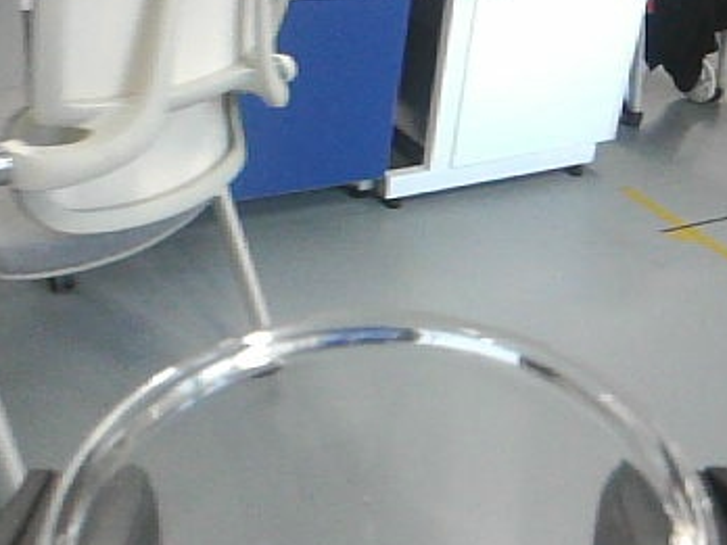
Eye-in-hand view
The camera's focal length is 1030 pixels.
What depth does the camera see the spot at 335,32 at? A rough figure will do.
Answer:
In camera coordinates, the spot at 335,32 has a depth of 2.1 m.
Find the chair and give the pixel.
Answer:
86,72
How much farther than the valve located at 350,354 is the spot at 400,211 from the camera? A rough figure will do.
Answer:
I can't spot any valve.
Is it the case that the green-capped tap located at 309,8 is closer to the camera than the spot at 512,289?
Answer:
I can't see the green-capped tap here.
